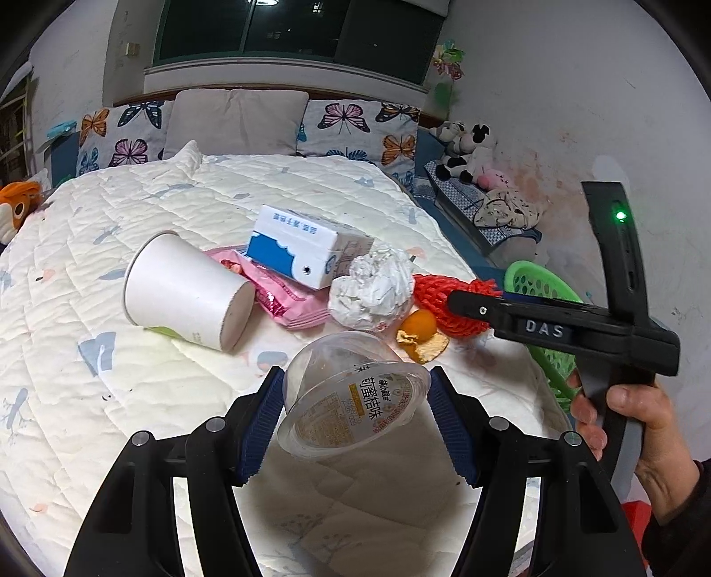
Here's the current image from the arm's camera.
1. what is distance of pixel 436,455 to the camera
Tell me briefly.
Somewhere near 16.0 cm.
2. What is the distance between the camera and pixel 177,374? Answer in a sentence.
Pixel 177,374 sits about 15.7 cm away.
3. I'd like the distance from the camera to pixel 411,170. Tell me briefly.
Depth: 118.6 cm.
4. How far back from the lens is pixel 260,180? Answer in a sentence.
It's roughly 39.1 cm from the lens.
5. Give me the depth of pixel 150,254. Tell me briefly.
Roughly 14.5 cm.
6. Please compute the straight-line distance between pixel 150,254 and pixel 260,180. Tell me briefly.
roughly 29.6 cm
